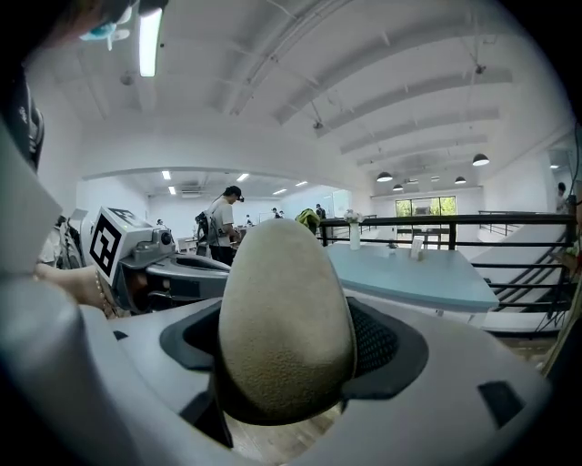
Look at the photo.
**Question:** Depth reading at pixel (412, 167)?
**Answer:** about 15.0 feet

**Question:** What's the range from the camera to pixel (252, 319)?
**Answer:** about 0.2 feet

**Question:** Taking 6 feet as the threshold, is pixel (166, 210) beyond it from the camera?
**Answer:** yes

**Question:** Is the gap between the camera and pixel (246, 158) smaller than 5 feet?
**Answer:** no

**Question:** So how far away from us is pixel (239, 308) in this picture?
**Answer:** about 0.2 feet

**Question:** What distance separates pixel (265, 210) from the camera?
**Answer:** about 19.8 feet

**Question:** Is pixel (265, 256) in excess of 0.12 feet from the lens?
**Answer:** yes

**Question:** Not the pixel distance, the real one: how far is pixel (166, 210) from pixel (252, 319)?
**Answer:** about 22.0 feet

